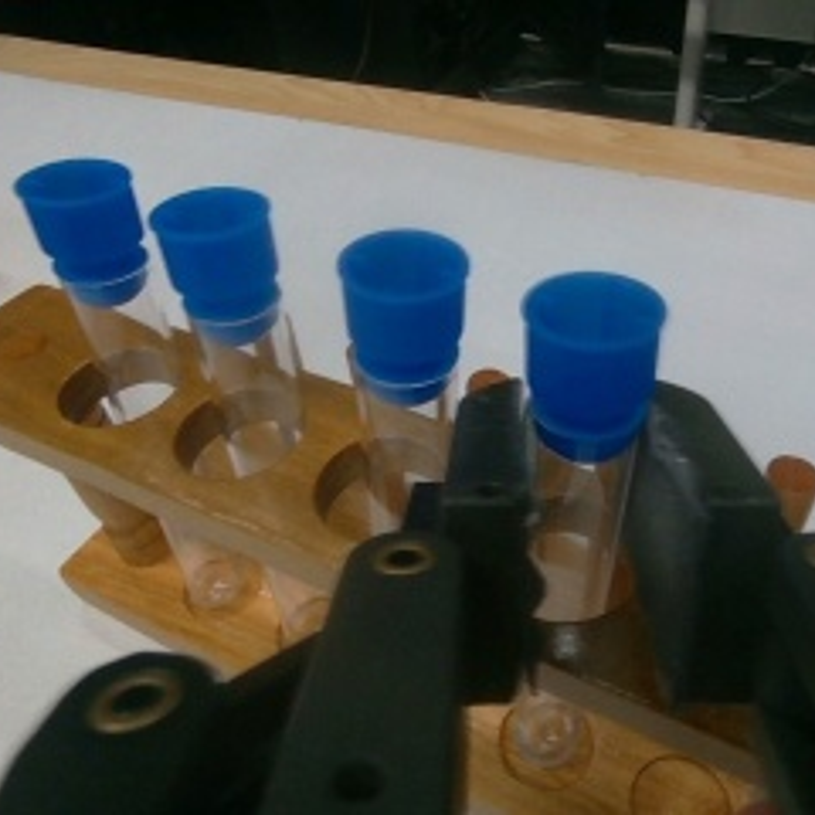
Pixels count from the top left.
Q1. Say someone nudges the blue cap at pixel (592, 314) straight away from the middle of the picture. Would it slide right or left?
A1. Right

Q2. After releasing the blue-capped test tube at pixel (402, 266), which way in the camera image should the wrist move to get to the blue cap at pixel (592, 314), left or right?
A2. Right

